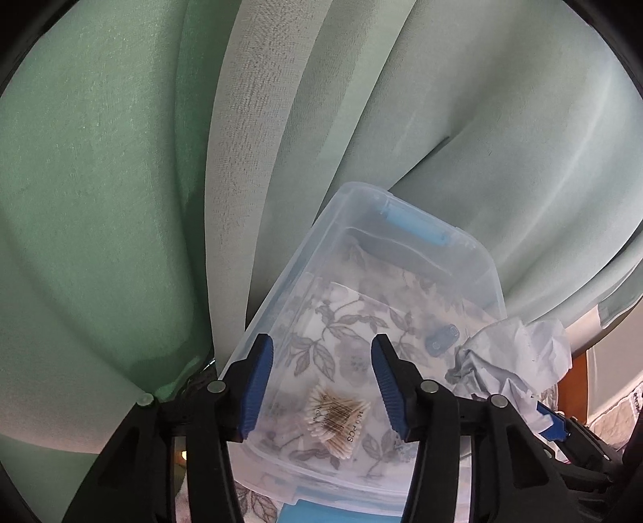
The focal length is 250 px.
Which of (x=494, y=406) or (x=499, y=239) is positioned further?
(x=499, y=239)

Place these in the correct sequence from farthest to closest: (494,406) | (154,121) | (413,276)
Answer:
(413,276) > (154,121) > (494,406)

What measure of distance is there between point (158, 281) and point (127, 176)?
0.416 ft

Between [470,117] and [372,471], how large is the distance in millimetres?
434

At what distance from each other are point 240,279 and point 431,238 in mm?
235

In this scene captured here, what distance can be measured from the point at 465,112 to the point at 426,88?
0.061 m

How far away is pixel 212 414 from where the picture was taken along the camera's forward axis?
61 millimetres

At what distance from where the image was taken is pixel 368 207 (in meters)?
0.292

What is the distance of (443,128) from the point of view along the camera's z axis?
0.783ft

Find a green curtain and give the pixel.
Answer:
(100, 181)

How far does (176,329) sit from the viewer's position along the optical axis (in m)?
0.296

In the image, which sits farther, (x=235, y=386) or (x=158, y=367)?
(x=158, y=367)

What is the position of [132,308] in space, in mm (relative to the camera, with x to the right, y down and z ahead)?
(-205, 36, 210)

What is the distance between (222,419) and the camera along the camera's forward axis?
2.56 inches

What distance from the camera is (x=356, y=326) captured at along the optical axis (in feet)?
1.134

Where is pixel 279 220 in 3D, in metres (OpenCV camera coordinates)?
(-0.043, -0.058, 0.252)

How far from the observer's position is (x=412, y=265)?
1.099ft

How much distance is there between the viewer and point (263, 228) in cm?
24.9

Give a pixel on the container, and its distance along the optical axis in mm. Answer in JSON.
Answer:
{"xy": [474, 262], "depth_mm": 269}
